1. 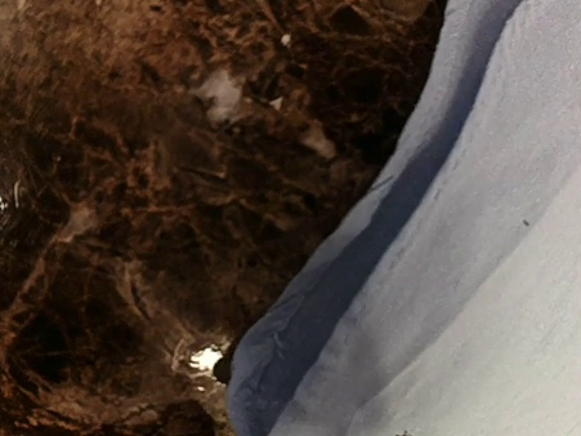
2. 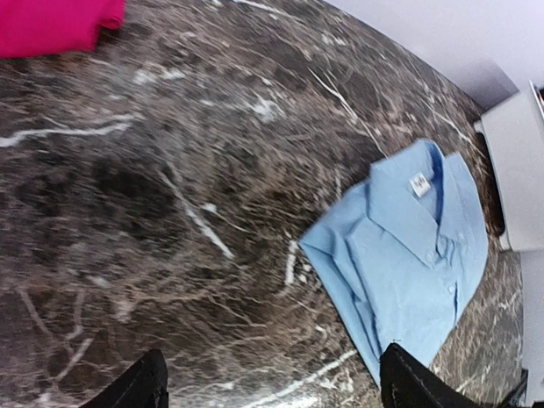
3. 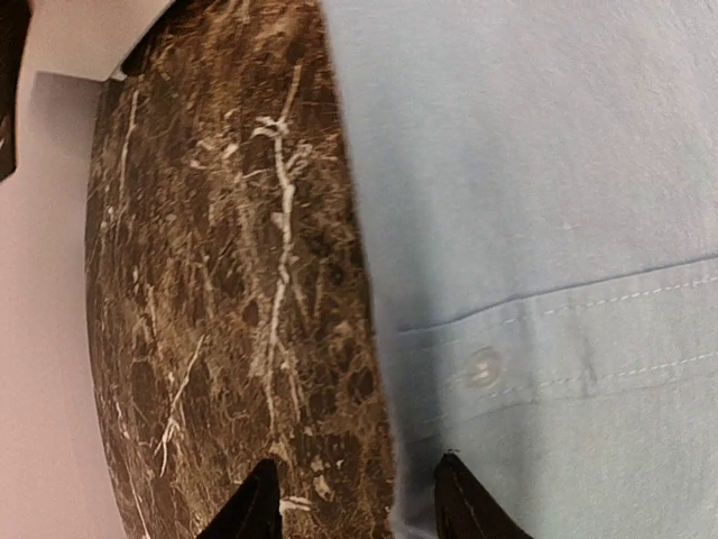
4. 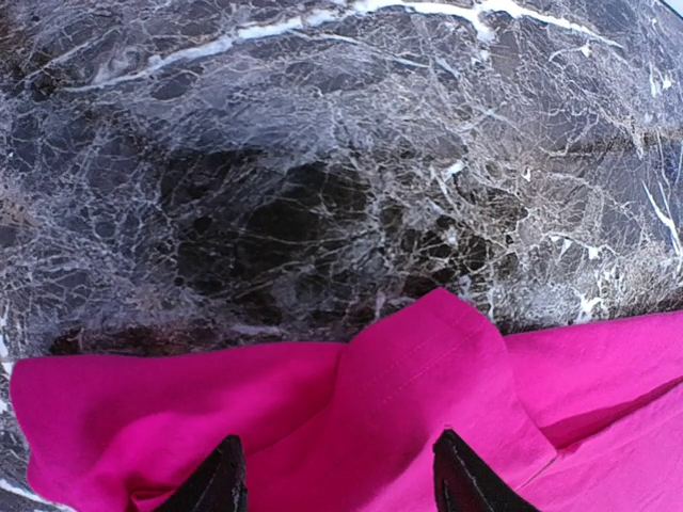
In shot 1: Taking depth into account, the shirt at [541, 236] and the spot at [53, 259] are 4.5 inches apart.
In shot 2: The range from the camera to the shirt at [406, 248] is 10.8 inches.
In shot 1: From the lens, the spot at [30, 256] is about 2.6 inches away.
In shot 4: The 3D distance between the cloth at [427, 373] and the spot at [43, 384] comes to 5.0 inches.
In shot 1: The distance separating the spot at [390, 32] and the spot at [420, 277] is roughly 2.1 inches.
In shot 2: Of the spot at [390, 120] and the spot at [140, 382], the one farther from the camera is the spot at [390, 120].
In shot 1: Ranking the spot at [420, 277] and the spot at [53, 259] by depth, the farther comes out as the spot at [420, 277].
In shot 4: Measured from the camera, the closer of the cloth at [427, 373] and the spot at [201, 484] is the spot at [201, 484].
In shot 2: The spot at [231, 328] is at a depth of 8.4 inches.
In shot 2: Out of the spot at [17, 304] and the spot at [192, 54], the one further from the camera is the spot at [192, 54].
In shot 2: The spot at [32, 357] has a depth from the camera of 5.4 inches.
